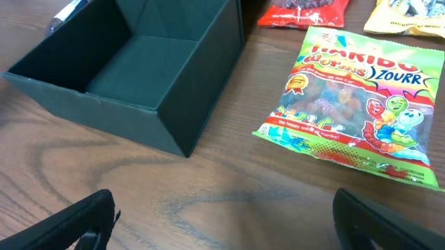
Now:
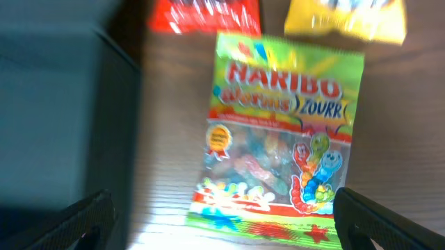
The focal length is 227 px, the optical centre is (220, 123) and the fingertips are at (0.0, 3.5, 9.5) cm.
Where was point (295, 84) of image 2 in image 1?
[372, 59]
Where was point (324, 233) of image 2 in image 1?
[402, 177]
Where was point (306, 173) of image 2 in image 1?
[381, 121]
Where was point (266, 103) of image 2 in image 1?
[343, 67]
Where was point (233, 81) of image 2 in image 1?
[315, 52]
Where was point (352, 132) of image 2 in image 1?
[435, 100]
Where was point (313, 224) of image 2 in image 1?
[389, 165]
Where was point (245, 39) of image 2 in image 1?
[330, 32]
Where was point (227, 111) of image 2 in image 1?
[308, 66]
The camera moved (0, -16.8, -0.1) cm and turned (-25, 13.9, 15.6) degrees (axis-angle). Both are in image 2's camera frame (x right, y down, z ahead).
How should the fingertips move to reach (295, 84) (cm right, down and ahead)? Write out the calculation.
In image 1: (372, 59)
Lens distortion: small
Corrected for the turn = (372, 59) rotated by (25, -13.9, -15.6) degrees = (293, -95)
Disparity in y = -95 − 84 = -179 px
Pixels from centre = -95 − 123 = -218 px
Depth = (focal length × move down − pixels from centre × move ahead) ÷ disparity = (227 × (-16.8) − (-218) × (-0.1)) ÷ (-179) = (-3813.6 − 21.8) ÷ (-179) = -3835.4 ÷ (-179) = 21.4 cm
Right of the camera = (x − centre x) × depth ÷ focal length = (295 − 220) × 21.4 ÷ 227 = 7.1 cm
Down from the camera = (y − centre y) × depth ÷ focal length = (84 − 123) × 21.4 ÷ 227 = -3.7 cm
From the fingertips = (right, down, depth) − fingertips = (7.1, -3.7, 21.4) − (0.0, 3.5, 9.5) = (7.1, -7.2, 11.9) cm
If I closed now, would that point be between the fingertips? no
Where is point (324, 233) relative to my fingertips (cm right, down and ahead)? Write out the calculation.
In image 1: (402, 177)
Lens distortion: small
Corrected for the turn = (402, 177) rotated by (25, -13.9, -15.6) degrees = (323, 38)
Disparity in y = 38 − 233 = -195 px
Pixels from centre = 38 − 123 = -85 px
Depth = (focal length × move down − pixels from centre × move ahead) ÷ disparity = (227 × (-16.8) − (-85) × (-0.1)) ÷ (-195) = (-3813.6 − 8.5) ÷ (-195) = -3822.1 ÷ (-195) = 19.6 cm
Right of the camera ≈ 9.1 cm
Down from the camera ≈ 9.6 cm
From the fingertips = (right, down, depth) − fingertips = (9.1, 9.6, 19.6) − (0.0, 3.5, 9.5) = (9.1, 6.1, 10.1) cm
If I closed now, would that point be between the fingertips? no
